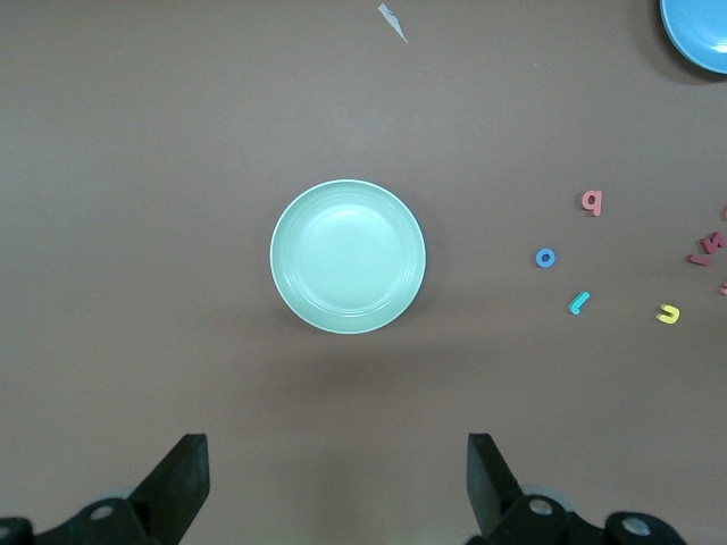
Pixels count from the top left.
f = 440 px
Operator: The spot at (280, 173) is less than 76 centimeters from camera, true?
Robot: Yes.
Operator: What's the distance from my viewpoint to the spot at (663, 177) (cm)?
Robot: 56.5 centimeters.
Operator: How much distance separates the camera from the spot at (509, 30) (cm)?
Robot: 53.6 centimeters.
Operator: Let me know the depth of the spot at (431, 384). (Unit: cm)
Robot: 61.2 centimeters.
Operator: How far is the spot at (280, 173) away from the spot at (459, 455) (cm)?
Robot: 46.5 centimeters.
